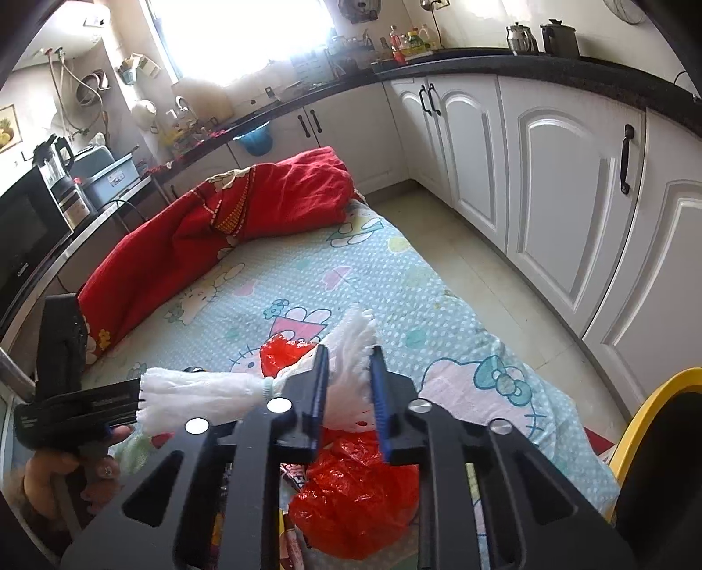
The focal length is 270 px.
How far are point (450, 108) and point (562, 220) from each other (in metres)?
0.532

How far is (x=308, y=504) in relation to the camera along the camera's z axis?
9.2cm

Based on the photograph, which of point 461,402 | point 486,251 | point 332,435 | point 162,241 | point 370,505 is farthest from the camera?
point 486,251

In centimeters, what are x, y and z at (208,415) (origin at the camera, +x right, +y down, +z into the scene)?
(-6.4, 5.8, 10.1)

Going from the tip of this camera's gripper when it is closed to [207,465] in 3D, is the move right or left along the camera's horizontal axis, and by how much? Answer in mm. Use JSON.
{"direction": "left", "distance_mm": 40}

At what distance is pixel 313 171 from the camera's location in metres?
0.355

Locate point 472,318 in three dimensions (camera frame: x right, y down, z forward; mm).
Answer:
(94, 24, 189)

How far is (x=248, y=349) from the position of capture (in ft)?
0.794

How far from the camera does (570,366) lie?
0.569 m

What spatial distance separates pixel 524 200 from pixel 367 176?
0.972 meters

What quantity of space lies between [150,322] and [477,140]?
94.4cm

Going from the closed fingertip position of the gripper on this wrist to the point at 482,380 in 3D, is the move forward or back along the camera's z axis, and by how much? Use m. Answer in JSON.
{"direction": "forward", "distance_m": 0.022}

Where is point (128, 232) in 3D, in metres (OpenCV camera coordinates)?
(-1.319, -0.333, 1.183)

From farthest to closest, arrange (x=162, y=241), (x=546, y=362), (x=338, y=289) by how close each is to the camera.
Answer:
(x=546, y=362)
(x=162, y=241)
(x=338, y=289)

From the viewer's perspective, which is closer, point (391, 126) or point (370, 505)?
point (370, 505)

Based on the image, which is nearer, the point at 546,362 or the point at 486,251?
the point at 546,362

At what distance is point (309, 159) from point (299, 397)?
1.500 ft

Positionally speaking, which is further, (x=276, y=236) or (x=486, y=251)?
(x=486, y=251)

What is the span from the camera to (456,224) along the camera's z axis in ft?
3.827

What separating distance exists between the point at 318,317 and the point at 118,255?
0.360m

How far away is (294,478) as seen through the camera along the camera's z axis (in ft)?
0.439

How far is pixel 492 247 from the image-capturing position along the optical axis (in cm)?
96.7

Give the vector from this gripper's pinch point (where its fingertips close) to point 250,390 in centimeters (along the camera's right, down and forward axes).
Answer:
(-4.5, 0.9, -2.1)

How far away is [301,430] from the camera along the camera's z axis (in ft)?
0.233

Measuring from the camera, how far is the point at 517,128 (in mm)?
476

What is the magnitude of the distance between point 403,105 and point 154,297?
47.93 inches

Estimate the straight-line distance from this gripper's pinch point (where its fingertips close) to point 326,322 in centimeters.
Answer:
10.7
